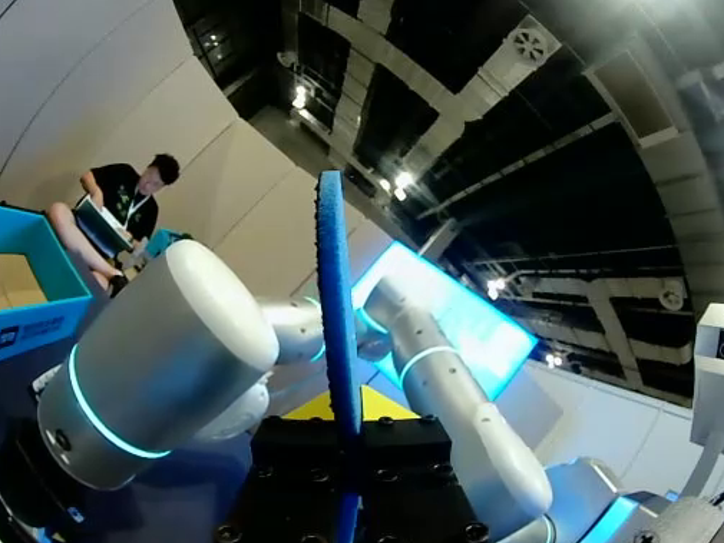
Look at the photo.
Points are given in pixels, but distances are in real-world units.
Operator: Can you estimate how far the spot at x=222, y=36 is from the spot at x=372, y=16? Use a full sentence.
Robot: From the spot at x=372, y=16 to the spot at x=222, y=36 it is 3.35 meters.
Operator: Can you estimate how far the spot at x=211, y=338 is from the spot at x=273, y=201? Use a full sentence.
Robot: From the spot at x=273, y=201 to the spot at x=211, y=338 it is 2.30 meters.
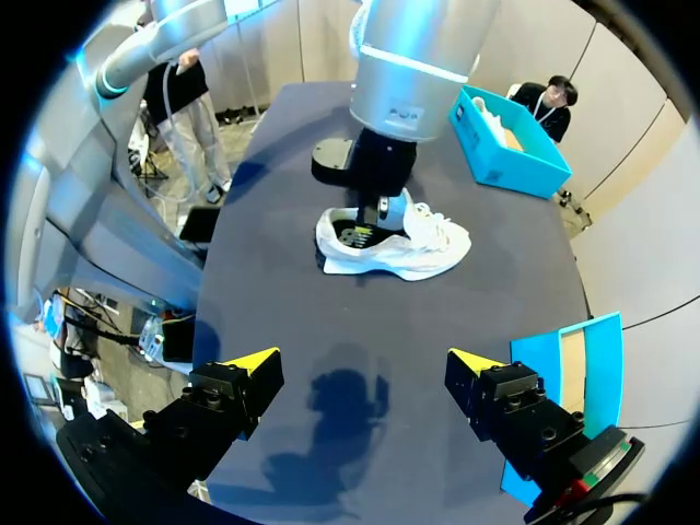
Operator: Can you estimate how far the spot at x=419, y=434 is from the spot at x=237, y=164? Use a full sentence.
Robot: From the spot at x=237, y=164 to the spot at x=419, y=434 it is 1.99 meters.
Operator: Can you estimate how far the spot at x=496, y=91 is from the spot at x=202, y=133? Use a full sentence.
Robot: From the spot at x=202, y=133 to the spot at x=496, y=91 it is 2.15 meters.
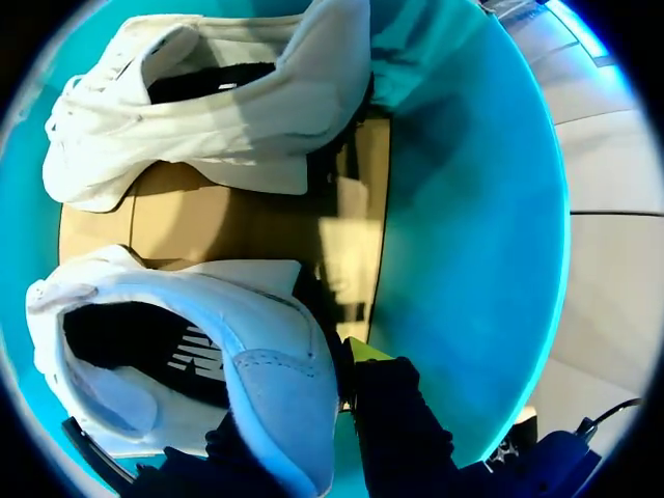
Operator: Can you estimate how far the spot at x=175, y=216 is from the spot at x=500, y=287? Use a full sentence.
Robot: From the spot at x=500, y=287 to the spot at x=175, y=216 it is 0.20 meters.
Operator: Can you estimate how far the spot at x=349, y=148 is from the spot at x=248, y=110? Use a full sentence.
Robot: From the spot at x=248, y=110 to the spot at x=349, y=148 it is 0.11 meters.
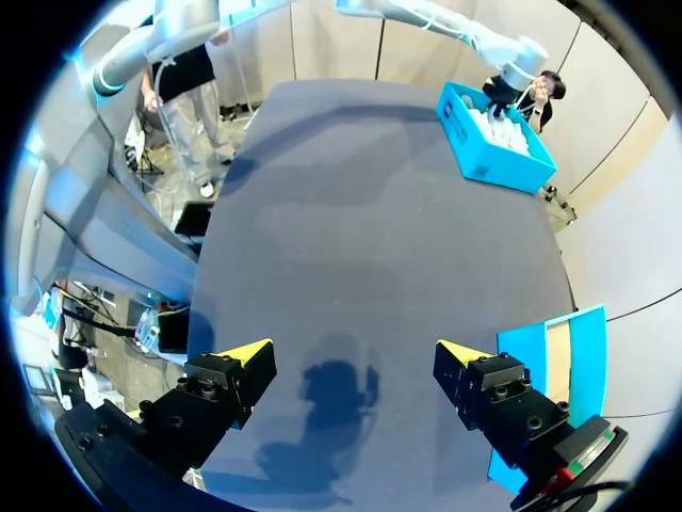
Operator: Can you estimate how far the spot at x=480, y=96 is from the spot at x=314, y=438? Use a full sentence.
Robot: From the spot at x=314, y=438 to the spot at x=480, y=96 it is 1.10 meters.
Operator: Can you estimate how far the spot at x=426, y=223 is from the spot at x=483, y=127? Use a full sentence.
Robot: From the spot at x=483, y=127 to the spot at x=426, y=223 it is 0.41 meters.
